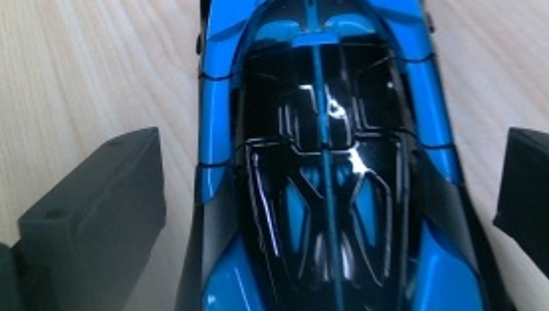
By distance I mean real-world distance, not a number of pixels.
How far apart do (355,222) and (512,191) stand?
37 millimetres

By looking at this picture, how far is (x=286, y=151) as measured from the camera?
80mm

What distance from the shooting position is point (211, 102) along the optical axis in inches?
3.59

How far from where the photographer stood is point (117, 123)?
0.466ft

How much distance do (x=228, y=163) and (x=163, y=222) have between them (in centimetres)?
1.9

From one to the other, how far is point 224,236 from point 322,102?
0.101ft

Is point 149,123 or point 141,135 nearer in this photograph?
point 141,135

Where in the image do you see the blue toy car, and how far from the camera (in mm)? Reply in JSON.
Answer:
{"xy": [324, 185], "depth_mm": 77}

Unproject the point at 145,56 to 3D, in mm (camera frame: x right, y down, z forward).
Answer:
(-45, -35, 152)

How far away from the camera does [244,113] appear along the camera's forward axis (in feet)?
0.282

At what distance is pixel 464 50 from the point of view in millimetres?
135

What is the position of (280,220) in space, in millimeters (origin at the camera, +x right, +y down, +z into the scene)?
(1, 11, 77)

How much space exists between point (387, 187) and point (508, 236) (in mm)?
39

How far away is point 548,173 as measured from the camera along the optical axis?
0.250 feet

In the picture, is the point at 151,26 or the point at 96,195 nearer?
the point at 96,195

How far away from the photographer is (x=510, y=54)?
132 mm

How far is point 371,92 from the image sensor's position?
83 mm
